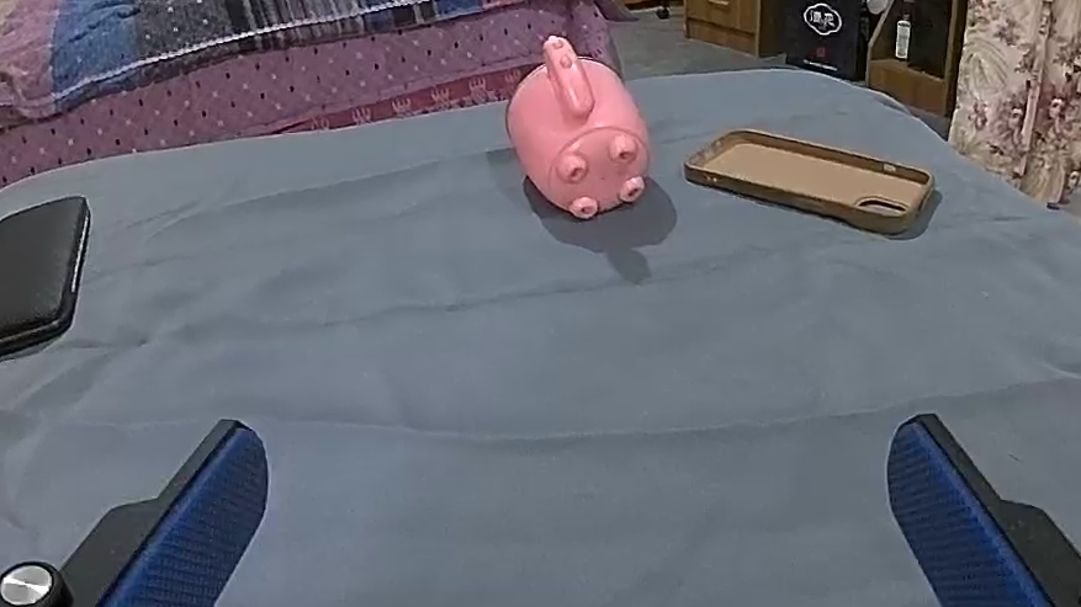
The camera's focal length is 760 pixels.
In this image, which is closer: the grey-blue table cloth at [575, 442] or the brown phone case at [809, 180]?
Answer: the grey-blue table cloth
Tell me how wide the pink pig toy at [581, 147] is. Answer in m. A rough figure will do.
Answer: roughly 0.08 m
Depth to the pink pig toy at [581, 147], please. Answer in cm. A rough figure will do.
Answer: roughly 41 cm
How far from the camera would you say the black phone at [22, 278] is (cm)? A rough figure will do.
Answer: roughly 36 cm
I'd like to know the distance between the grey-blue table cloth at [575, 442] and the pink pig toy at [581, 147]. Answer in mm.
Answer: roughly 182 mm
